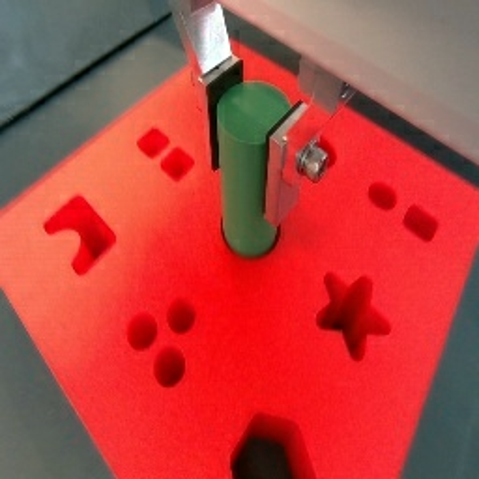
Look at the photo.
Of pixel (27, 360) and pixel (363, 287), pixel (363, 287) is higher.
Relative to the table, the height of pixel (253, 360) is 50 millimeters.
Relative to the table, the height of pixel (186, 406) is 51 millimeters.
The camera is 190 millimeters above the table.
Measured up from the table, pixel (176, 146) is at 48 millimeters.
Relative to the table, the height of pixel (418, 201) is 48 millimeters.
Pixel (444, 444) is 0 millimeters above the table.
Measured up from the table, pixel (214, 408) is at 51 millimeters.
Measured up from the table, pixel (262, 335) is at 50 millimeters.
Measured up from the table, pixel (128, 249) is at 50 millimeters.
